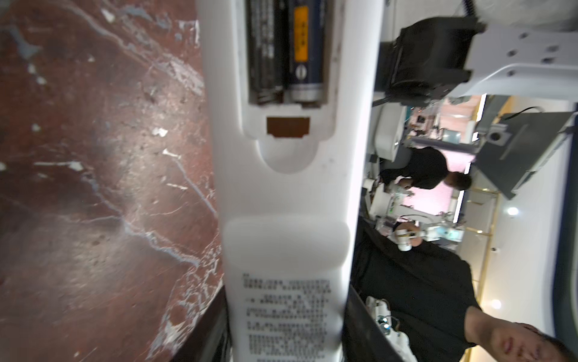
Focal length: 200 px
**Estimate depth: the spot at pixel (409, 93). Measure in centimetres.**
26.3 centimetres.

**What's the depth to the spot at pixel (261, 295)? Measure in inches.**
3.0 inches.

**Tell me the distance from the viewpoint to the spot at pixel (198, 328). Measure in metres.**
0.068 metres.

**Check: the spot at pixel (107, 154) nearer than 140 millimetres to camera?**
Yes.

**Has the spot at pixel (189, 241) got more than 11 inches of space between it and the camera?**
No.

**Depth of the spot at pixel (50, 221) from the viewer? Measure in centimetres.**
9.2 centimetres.

